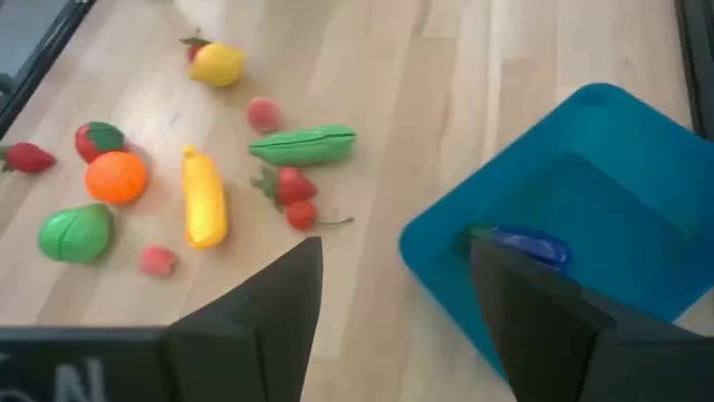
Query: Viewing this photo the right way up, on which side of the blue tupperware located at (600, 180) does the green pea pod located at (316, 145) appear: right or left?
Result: left
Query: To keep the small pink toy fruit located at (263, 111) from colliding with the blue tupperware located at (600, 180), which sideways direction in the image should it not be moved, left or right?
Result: right
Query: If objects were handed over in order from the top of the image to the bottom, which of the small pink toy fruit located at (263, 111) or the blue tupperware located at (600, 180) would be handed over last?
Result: the blue tupperware
